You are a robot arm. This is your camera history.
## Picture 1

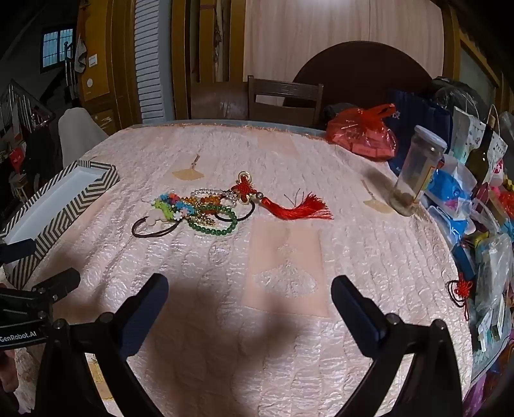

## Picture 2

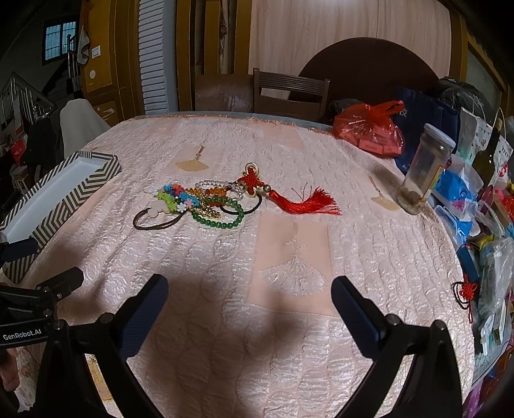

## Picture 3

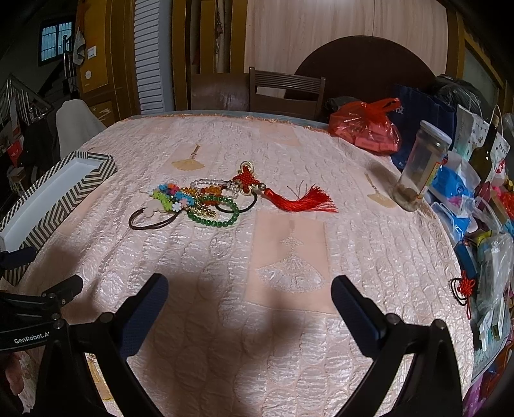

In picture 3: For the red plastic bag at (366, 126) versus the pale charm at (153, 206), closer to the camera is the pale charm.
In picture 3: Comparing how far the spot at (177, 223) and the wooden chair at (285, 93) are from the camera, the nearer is the spot at (177, 223).
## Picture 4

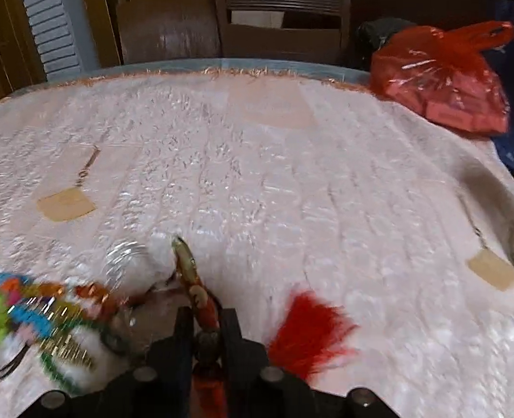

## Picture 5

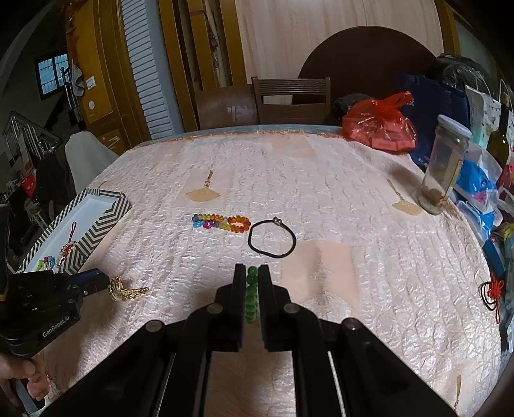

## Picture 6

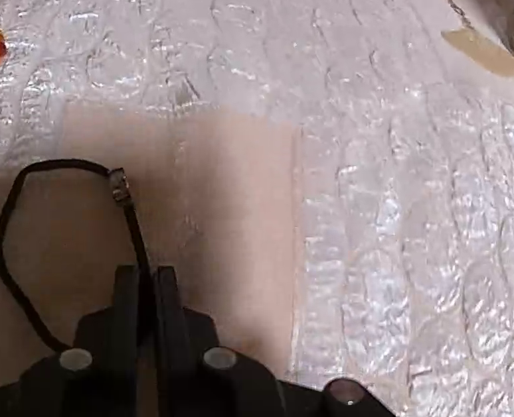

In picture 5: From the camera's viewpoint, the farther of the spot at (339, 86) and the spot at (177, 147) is the spot at (339, 86).
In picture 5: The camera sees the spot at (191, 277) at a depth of twenty-three centimetres.
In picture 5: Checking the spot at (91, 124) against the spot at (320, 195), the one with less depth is the spot at (320, 195).
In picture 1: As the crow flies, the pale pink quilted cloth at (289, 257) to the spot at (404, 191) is thirty centimetres.
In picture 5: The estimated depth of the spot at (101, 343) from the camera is sixteen centimetres.
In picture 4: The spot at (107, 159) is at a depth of twenty-seven centimetres.
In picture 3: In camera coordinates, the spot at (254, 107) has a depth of eighty-eight centimetres.
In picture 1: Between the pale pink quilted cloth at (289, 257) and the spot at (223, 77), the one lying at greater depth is the spot at (223, 77).
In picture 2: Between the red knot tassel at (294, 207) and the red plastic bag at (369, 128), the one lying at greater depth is the red plastic bag.
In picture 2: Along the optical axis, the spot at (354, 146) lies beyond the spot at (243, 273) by twenty-six centimetres.
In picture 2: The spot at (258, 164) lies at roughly thirty-seven centimetres from the camera.
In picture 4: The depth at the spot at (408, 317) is sixteen centimetres.
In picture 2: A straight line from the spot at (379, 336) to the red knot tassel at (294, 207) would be twenty-four centimetres long.
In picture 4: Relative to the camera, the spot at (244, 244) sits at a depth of twenty centimetres.
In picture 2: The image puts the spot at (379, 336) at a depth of five centimetres.
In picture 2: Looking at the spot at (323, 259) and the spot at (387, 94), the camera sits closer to the spot at (323, 259).
